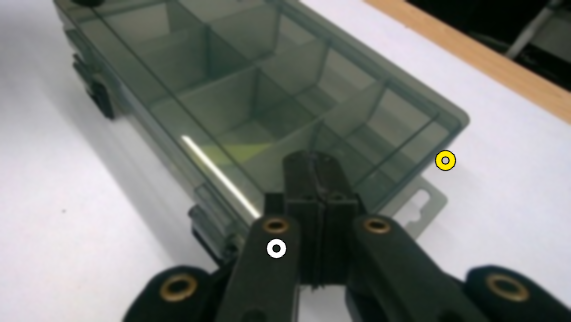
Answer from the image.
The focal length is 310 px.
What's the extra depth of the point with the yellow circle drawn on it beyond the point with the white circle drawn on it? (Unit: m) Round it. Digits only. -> 0.14
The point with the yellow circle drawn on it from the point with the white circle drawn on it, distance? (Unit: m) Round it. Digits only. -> 0.18
